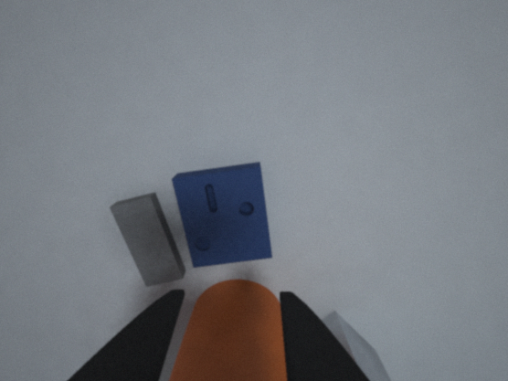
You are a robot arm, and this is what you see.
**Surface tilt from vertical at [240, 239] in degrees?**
90°.

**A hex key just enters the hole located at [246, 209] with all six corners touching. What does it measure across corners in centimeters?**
1 cm.

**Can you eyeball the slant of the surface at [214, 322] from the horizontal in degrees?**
88°.

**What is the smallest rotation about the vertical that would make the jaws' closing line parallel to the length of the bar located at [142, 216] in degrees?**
75°.

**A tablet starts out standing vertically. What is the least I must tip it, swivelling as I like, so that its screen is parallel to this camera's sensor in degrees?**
74°.

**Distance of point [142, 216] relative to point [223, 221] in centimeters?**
6 cm.

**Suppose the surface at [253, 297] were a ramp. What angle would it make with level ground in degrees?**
87°.

